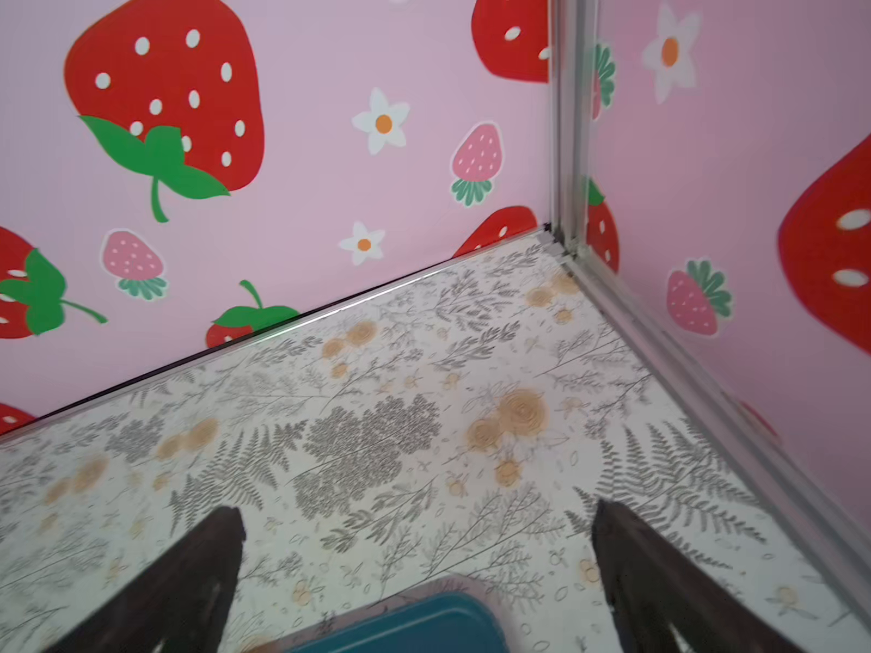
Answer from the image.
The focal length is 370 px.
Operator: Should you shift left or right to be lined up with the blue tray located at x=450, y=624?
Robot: Right, as far as I can tell.
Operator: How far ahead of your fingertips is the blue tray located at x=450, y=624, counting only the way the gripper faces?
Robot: Approx. 7.5 centimeters.
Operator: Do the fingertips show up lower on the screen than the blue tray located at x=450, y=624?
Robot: No.
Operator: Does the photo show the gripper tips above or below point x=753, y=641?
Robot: In the photo, the gripper tips are above point x=753, y=641.
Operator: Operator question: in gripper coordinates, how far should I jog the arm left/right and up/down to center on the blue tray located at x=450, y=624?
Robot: The gripper should go 2.2 centimeters to the right and 19.8 centimeters down.
